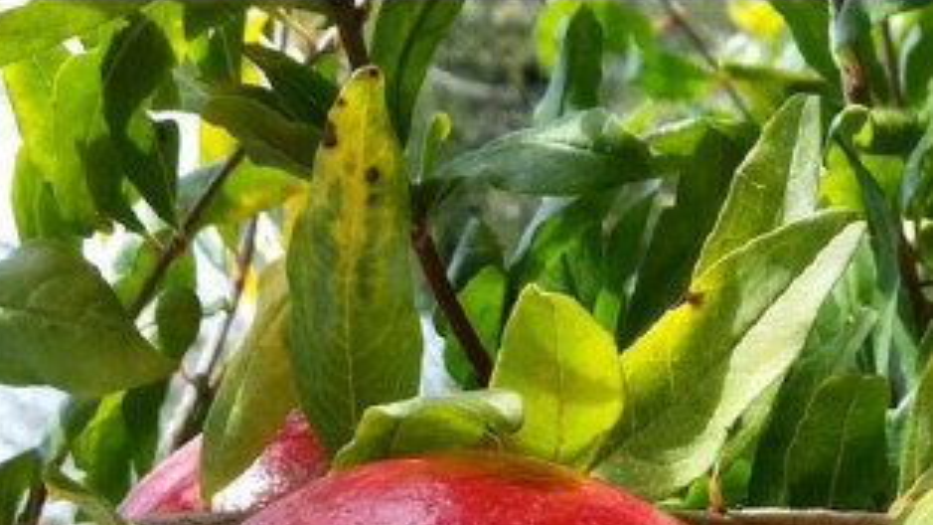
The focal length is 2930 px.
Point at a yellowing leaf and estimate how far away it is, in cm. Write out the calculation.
Pixel: (558, 377)
Edge pixels: (535, 284), (582, 466)
Apparent size = √((582 − 535)² + (466 − 284)²) = 188 px
Physical size ≈ 2.2 cm
Distance = focal length × physical size ÷ apparent size = 2930 × 2.2 ÷ 188 = 34.3 cm
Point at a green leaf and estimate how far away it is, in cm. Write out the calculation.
Pixel: (353, 269)
Edge pixels: (341, 445), (365, 70)
Apparent size = √((365 − 341)² + (445 − 70)²) = 376 px
Physical size ≈ 4.4 cm
Distance = focal length × physical size ÷ apparent size = 2930 × 4.4 ÷ 376 = 34.3 cm
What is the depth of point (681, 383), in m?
0.342
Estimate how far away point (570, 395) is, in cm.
33.7
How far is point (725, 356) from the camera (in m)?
0.339
